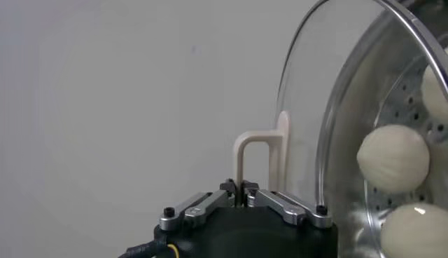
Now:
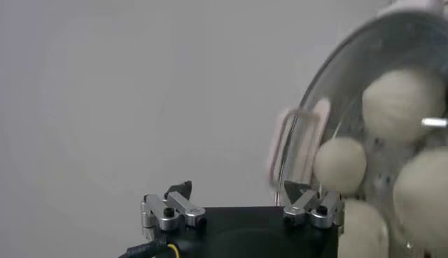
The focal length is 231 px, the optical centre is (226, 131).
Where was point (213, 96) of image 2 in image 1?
[230, 92]
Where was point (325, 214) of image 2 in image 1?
on the gripper
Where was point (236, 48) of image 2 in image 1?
[248, 37]
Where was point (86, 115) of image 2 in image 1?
[103, 130]
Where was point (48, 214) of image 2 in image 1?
[82, 232]
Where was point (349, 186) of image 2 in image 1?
[410, 183]
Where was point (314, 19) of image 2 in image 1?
out of view
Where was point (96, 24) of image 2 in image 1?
[99, 34]
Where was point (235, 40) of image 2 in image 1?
[246, 27]
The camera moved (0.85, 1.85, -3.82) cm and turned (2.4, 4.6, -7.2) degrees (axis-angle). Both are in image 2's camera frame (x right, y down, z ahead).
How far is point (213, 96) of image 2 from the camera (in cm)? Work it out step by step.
Same point in image 1: (230, 92)
Lens distortion: small
With the camera's turn undone = (230, 92) rotated by (-2.4, -4.6, 7.2) degrees = (216, 101)
Disparity in y = 101 - 96 = 5 px, too small to triangulate
Estimated depth ≈ 53.8 cm
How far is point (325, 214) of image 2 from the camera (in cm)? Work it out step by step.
Same point in image 1: it moves with the camera, so can't triangulate
Estimated depth ≈ 15.5 cm
